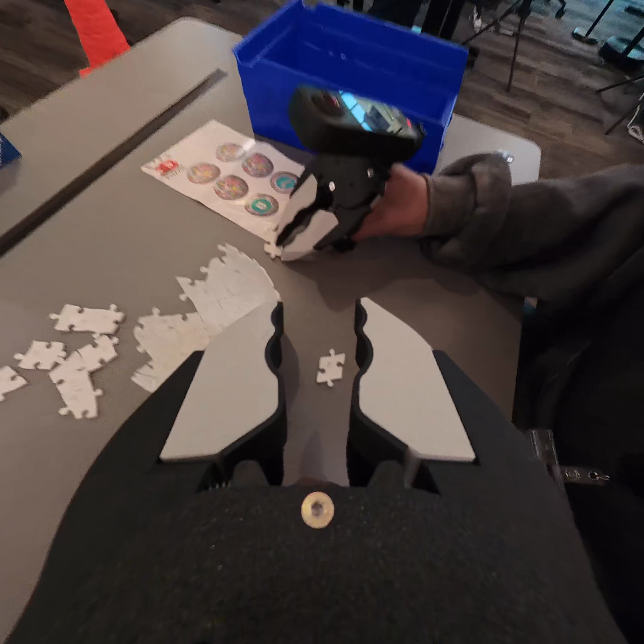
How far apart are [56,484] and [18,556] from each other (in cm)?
4.7

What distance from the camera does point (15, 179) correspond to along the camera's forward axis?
34.3 centimetres

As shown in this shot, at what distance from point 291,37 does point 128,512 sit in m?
0.632

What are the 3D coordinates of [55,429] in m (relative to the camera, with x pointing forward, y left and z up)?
(0.237, 0.234, -0.094)

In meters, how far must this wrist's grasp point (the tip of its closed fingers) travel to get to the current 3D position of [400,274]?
0.236

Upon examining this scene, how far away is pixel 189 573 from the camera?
0.042m

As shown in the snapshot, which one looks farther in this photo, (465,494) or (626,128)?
(626,128)

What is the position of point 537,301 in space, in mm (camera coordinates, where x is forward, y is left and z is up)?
(344, -274, 26)

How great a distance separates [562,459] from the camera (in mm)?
257

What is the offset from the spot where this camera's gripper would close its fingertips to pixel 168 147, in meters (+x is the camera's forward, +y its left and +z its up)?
(0.255, 0.224, 0.248)

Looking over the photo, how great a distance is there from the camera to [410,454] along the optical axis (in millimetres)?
62

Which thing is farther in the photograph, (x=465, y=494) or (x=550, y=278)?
(x=550, y=278)

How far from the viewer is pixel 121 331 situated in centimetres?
28.0

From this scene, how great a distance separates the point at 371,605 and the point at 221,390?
5.7 cm

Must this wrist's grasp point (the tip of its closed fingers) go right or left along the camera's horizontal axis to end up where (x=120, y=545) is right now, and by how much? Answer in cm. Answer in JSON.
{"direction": "left", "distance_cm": 3.4}

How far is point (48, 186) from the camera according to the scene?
34.4 centimetres

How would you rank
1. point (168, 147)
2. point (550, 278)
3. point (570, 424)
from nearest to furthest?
1. point (570, 424)
2. point (550, 278)
3. point (168, 147)

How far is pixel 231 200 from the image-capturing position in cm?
36.8

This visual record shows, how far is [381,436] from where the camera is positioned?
66 mm

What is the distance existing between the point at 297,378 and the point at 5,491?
249 millimetres

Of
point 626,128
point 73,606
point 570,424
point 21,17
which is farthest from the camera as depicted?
point 626,128

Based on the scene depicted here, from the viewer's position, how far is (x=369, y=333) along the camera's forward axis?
3.97 inches

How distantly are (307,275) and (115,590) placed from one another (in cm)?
30.8

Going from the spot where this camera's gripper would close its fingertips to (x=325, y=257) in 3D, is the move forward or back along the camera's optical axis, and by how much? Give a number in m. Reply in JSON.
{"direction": "forward", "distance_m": 0.204}

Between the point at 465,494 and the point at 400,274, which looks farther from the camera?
the point at 400,274

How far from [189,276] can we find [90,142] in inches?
10.83

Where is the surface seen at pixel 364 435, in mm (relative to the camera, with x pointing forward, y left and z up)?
(71, -11, -30)
